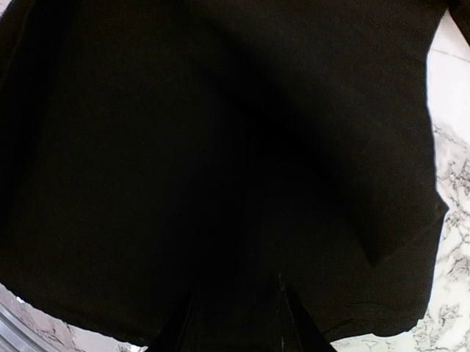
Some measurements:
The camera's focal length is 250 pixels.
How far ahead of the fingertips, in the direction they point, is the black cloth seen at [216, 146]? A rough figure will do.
1 in
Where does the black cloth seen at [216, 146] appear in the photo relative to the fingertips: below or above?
above
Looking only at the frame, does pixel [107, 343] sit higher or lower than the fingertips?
lower
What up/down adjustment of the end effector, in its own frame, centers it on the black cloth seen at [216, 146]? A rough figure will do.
up: 2 in
